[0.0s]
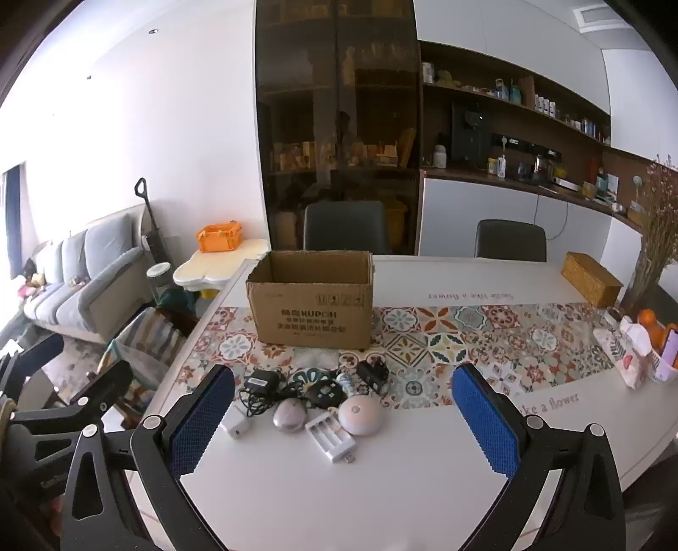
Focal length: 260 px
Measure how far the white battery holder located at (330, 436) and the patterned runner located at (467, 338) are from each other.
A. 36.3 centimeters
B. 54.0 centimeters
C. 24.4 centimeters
A
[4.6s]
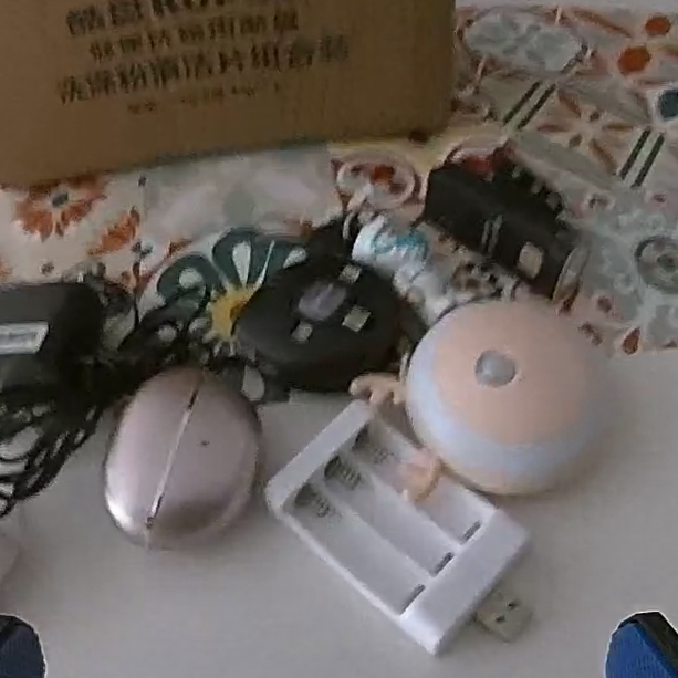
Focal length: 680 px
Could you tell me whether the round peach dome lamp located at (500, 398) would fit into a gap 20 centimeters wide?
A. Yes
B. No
A
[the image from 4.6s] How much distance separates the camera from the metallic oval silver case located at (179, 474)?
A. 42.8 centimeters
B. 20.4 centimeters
B
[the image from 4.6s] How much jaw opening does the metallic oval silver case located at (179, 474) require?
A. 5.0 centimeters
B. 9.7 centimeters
A
